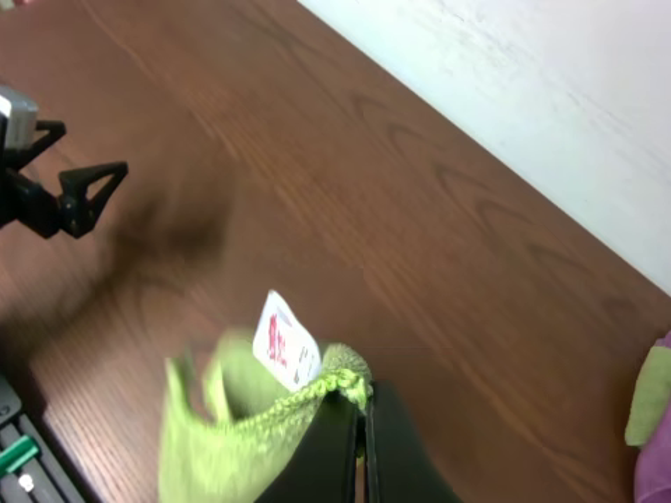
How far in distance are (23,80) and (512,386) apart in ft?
2.87

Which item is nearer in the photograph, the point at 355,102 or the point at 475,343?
the point at 475,343

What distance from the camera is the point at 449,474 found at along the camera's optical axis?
0.52 m

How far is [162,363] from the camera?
0.55m

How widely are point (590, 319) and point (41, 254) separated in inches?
29.75

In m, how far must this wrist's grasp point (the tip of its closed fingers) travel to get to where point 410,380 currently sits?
0.50

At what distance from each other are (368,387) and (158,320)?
54.0 centimetres

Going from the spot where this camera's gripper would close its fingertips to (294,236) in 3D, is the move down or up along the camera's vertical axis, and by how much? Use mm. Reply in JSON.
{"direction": "up", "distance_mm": 55}

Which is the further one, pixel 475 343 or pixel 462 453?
pixel 475 343

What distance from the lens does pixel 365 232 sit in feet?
2.19

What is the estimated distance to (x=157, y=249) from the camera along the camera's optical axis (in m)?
0.62

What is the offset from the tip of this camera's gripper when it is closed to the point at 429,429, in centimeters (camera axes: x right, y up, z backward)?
(10.9, -18.0, -44.5)

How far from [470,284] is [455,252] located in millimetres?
55

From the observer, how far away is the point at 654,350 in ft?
1.88

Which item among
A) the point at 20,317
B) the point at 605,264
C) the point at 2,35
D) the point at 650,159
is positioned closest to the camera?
the point at 20,317

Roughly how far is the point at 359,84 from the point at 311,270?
39.2cm

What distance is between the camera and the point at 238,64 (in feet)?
2.68

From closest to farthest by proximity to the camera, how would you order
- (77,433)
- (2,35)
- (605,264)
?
1. (77,433)
2. (605,264)
3. (2,35)

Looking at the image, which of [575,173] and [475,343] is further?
[575,173]

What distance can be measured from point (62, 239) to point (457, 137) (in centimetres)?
62.9

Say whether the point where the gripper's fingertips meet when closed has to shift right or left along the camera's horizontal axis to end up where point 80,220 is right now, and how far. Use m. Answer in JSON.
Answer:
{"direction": "left", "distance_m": 0.248}

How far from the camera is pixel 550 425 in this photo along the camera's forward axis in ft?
1.82

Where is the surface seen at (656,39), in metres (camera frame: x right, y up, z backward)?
(0.393, 0.260, -0.529)

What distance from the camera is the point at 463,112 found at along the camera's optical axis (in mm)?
799

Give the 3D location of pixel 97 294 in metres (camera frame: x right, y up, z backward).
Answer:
(-0.299, -0.054, -0.585)

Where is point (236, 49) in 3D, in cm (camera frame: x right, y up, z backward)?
(-17.9, 37.0, -83.6)

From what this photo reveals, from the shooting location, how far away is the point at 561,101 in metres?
0.66
